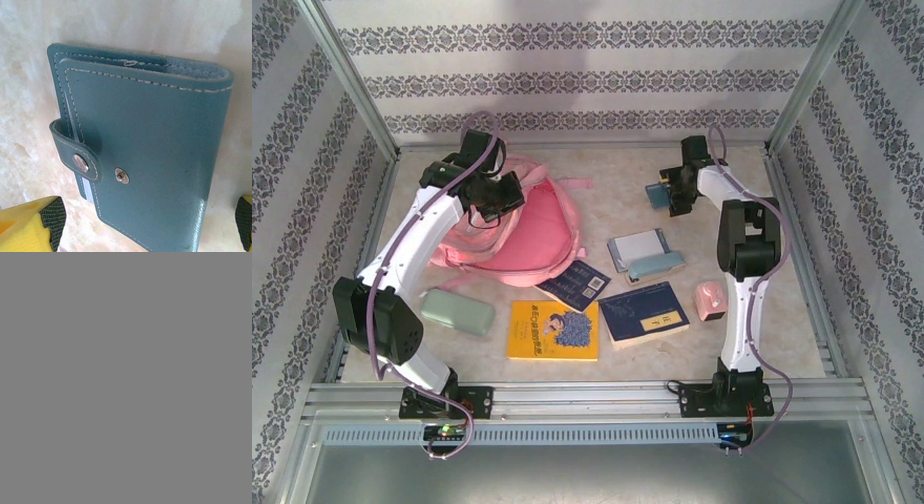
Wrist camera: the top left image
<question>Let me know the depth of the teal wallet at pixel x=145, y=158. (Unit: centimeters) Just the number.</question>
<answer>8.6</answer>
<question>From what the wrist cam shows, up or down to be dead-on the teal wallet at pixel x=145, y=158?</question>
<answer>up</answer>
